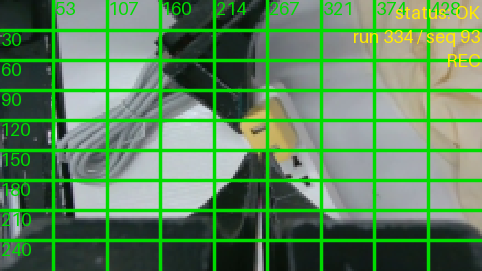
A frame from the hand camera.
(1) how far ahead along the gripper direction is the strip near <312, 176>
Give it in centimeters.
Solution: 6.5 centimetres.
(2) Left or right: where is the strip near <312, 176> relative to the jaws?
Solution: Right.
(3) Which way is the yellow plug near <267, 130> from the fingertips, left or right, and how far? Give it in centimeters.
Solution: 0.5 centimetres right.
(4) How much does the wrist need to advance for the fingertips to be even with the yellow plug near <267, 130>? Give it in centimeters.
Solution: 6.4 centimetres.
